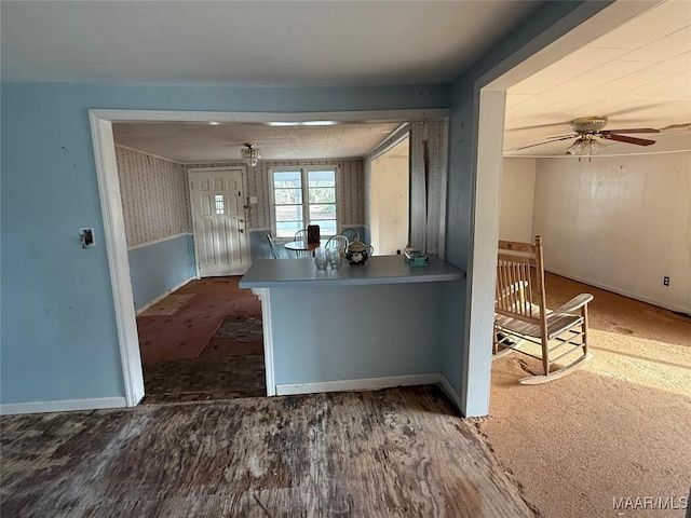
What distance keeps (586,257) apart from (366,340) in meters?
4.35

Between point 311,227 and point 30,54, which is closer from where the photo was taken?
point 30,54

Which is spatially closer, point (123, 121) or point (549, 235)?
point (123, 121)

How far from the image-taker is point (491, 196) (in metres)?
1.94

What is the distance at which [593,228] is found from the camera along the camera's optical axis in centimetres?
503

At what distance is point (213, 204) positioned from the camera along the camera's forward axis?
608 centimetres

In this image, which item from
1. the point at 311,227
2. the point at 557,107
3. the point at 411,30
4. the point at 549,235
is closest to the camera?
the point at 411,30

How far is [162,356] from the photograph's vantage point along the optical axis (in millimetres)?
3162

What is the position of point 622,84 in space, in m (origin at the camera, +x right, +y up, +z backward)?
(1.66, 1.05, -2.11)

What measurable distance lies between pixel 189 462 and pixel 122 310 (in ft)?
3.47

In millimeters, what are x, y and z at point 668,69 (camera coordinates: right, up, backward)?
(1717, 1006, -1863)

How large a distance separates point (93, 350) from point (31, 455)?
62cm

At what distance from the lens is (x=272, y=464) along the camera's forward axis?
1.85 meters

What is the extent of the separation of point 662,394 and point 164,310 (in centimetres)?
494

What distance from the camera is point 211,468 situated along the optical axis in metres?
1.83

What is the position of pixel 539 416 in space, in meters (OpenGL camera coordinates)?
(1.22, -0.99, -2.20)

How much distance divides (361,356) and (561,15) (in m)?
2.15

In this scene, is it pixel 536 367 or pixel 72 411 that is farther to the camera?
pixel 536 367

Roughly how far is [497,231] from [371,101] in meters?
1.12

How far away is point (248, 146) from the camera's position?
14.0 feet

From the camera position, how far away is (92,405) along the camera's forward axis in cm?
236

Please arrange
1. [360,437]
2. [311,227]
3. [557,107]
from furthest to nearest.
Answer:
[311,227]
[557,107]
[360,437]

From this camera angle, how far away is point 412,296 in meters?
2.52
